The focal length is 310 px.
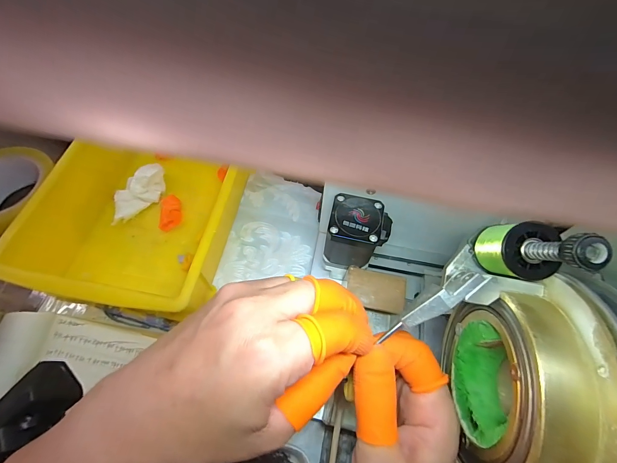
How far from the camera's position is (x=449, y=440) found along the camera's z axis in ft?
0.48

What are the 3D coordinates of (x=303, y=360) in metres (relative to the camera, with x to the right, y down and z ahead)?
(-0.002, 0.049, 0.117)

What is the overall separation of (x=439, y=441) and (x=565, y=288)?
0.09 meters

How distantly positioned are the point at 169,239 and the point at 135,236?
0.04 meters

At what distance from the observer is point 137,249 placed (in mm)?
338

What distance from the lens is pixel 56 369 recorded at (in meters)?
0.21

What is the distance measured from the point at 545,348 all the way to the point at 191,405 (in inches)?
5.50

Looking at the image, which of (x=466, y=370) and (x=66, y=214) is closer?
(x=466, y=370)

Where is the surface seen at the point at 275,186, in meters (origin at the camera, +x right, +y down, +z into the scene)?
(-0.042, -0.056, 0.393)

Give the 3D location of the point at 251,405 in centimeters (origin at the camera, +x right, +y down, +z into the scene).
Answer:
(-2.1, 6.3, 11.2)

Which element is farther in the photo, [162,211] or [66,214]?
[162,211]

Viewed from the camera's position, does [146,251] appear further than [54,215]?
Yes

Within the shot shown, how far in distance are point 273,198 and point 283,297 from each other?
0.27 m

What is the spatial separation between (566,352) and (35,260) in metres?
0.38

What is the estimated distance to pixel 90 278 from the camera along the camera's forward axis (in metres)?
0.31

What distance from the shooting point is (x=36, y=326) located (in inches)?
11.01

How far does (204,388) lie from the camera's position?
4.55 inches

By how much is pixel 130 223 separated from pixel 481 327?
1.150ft

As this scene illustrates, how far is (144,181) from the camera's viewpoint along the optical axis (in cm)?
35.7

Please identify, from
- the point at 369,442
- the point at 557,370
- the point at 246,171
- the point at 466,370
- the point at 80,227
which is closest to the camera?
the point at 557,370

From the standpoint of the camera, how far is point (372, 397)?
152mm

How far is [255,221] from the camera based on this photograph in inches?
14.65

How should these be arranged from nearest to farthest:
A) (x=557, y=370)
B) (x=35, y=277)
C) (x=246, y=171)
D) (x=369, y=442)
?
(x=557, y=370) < (x=369, y=442) < (x=35, y=277) < (x=246, y=171)
